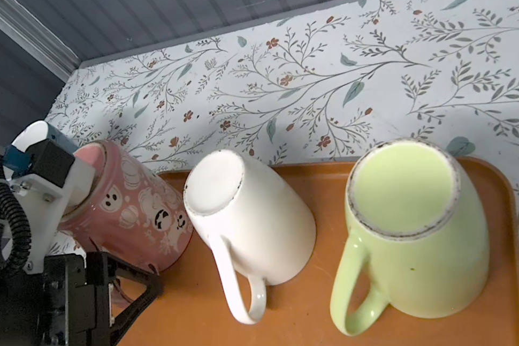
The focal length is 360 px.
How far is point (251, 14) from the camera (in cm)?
54.7
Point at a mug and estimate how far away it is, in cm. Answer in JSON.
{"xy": [252, 220], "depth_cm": 25.1}
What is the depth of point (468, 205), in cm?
18.1
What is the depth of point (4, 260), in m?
0.224
